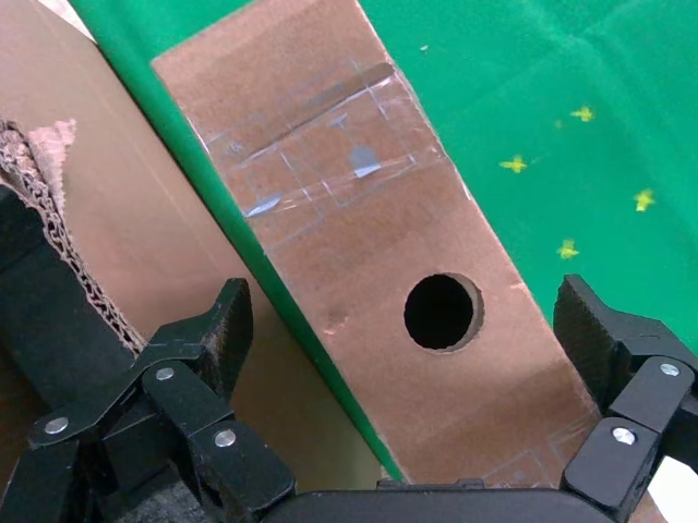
From the box @ x=388, y=251 to the surface at x=568, y=22 it is 31.1 cm.
In this image, the depth of the box @ x=388, y=251 is roughly 13.2 cm.
Looking through the camera, the surface at x=568, y=22 is about 34.2 cm away.
Comparing the surface at x=334, y=150 with the surface at x=617, y=35, the object at greater depth is the surface at x=617, y=35.
The surface at x=652, y=238 has a depth from the camera of 35.3 cm.
The surface at x=694, y=259 appears at a camera distance of 35.5 cm.
Ranking the surface at x=431, y=208 and the surface at x=176, y=137 by depth, the farther comes out as the surface at x=176, y=137.
